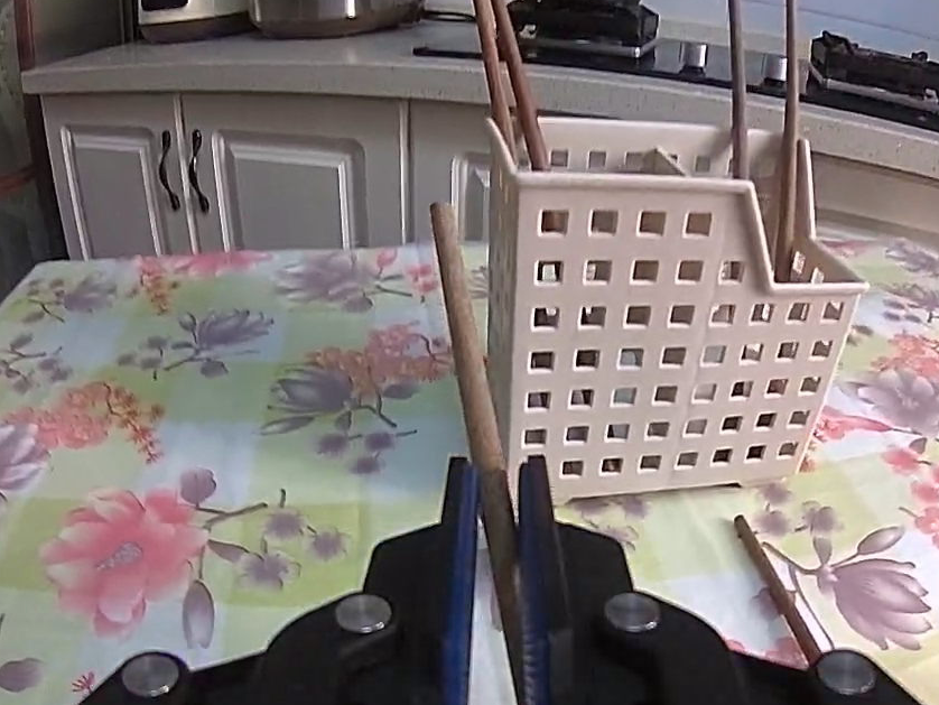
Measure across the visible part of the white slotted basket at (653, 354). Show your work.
Physical size ≈ 16.0 cm
Edges: (676, 486), (678, 124)
Apparent size = √((678 − 676)² + (486 − 124)²) = 362 px
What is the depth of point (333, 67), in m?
0.803
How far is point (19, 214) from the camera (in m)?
1.221
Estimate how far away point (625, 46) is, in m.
0.885
